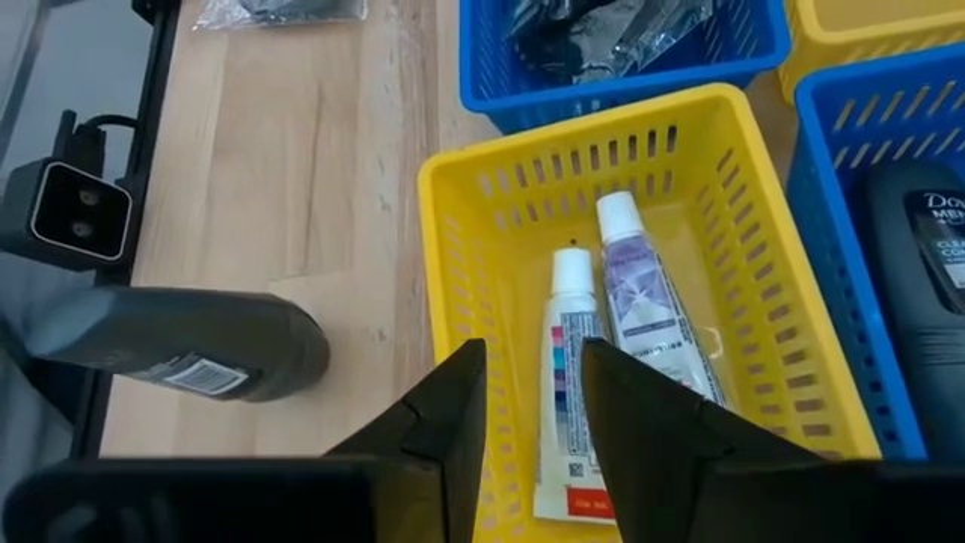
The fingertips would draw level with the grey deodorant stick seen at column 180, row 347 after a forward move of 0.035 m.
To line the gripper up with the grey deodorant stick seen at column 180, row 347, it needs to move 0.104 m left.
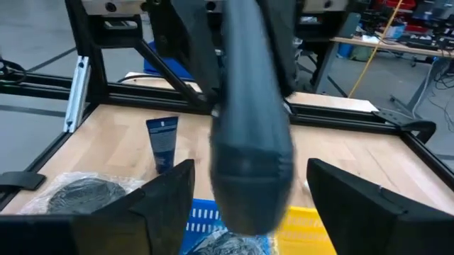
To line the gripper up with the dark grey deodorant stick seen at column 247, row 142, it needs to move 0.002 m left.
